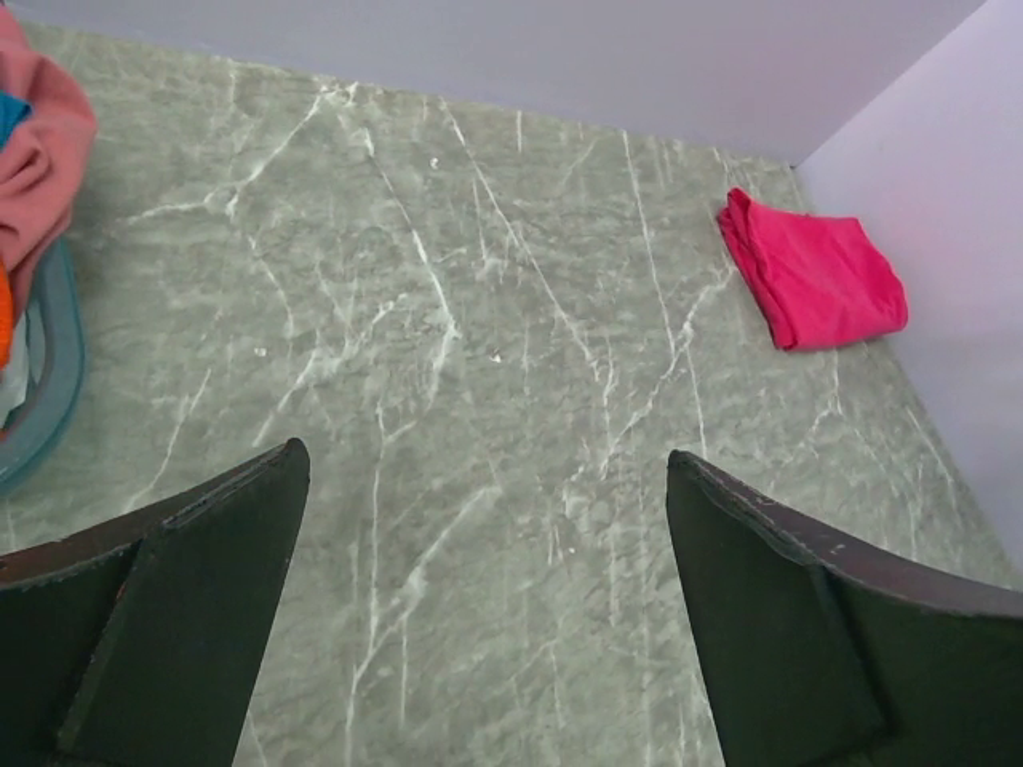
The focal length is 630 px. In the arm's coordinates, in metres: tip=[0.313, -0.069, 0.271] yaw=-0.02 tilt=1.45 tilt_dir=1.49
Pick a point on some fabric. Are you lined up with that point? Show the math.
Fabric: at (43, 158)
Going straight down, the gripper lands at: (293, 634)
Offset right in the picture ≈ -0.170 m
Offset up in the picture ≈ 0.180 m
Picture right, in the arm's axes = (cos(yaw), sin(yaw)) = (cos(-0.02), sin(-0.02)) = (1.000, -0.020)
Picture up, in the arm's axes = (-sin(yaw), cos(yaw)) = (0.020, 1.000)
Move = offset right × picture right + offset up × picture up = -0.170 × (1.000, -0.020) + 0.180 × (0.020, 1.000) = (-0.166, 0.183) m
Goal = tip + move = (0.313, -0.069) + (-0.166, 0.183) = (0.147, 0.114) m
Distance to move = √((-0.166)² + 0.183²) = 0.247 m
Lined up (within 0.02 m)? 0.247 ≥ 0.02, so no
